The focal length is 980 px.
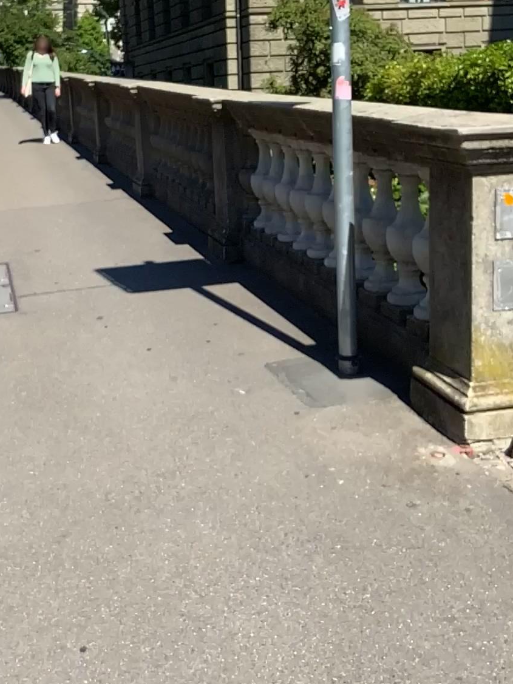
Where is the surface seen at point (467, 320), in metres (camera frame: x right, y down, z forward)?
(0.71, -0.08, 3.32)

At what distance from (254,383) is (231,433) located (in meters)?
0.54

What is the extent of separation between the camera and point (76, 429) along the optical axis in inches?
143

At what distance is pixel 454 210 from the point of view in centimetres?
354

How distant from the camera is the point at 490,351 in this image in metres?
3.34

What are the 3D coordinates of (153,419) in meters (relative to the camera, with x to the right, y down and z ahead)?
(-0.39, 0.29, 3.71)

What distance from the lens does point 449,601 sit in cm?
250

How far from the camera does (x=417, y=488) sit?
309 centimetres

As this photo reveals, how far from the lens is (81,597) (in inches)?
102

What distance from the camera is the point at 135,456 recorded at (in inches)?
134

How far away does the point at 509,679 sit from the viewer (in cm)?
221

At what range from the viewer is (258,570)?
8.76ft

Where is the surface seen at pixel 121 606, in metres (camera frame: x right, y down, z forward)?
(-0.34, 0.67, 2.53)

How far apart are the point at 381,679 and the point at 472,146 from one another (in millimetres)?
1729
